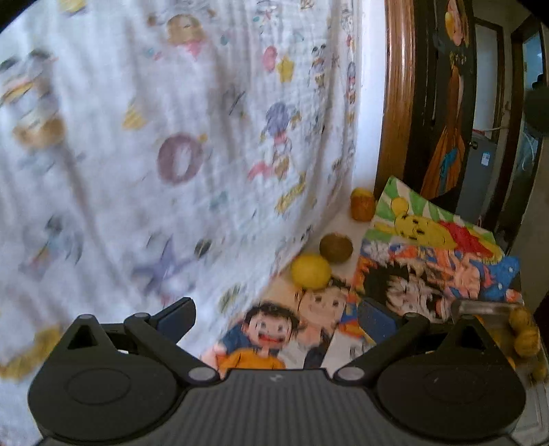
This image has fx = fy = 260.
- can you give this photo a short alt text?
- a black gripper reaches over a colorful cartoon-print cloth with a few small round items on it, next to a white patterned sheet.
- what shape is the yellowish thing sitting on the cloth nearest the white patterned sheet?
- round, like a ball
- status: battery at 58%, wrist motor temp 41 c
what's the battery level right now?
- 58%
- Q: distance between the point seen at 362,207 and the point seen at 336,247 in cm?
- ~19 centimetres
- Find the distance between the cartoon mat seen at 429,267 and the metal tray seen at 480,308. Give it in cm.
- I get 14 centimetres.
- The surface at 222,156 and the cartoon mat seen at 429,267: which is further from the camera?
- The farther one is the cartoon mat seen at 429,267.
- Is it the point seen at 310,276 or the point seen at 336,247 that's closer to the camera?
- The point seen at 310,276 is closest.
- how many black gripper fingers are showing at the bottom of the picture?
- two
